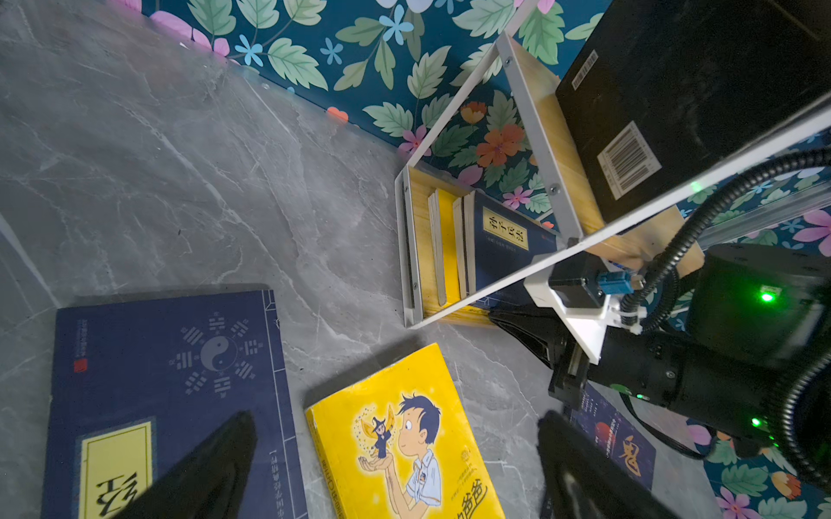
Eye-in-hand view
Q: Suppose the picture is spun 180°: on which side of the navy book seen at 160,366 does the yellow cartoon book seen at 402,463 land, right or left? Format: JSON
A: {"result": "left"}
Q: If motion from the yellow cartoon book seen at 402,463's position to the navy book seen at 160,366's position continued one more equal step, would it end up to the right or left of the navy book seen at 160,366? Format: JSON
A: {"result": "left"}
